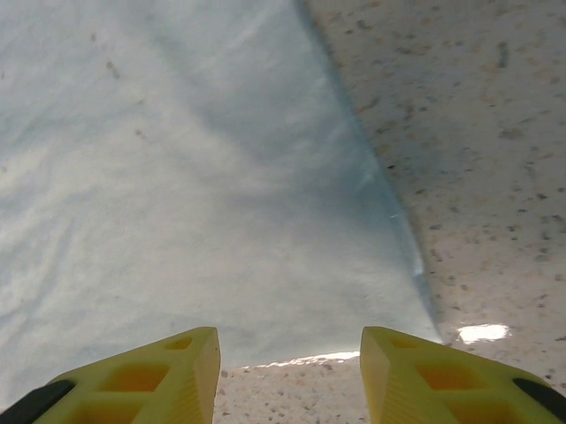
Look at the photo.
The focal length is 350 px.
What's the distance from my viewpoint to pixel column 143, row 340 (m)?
Roughly 0.172 m.
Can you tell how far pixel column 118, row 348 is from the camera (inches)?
The camera is 7.0 in from pixel column 118, row 348.
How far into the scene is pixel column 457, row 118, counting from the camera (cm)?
Approximately 11.7 cm.
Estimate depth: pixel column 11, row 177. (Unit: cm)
Close to 17.9 cm.
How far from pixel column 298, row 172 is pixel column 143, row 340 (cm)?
11.6 cm or so.
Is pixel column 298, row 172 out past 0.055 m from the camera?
yes
